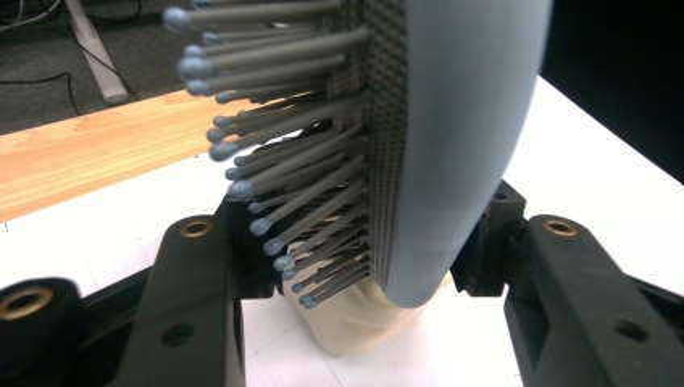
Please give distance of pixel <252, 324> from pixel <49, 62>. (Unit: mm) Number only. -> 1446
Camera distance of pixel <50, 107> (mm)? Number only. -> 1070
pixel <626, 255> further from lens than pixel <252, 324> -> yes
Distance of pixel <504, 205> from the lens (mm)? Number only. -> 83
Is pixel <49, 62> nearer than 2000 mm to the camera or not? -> yes
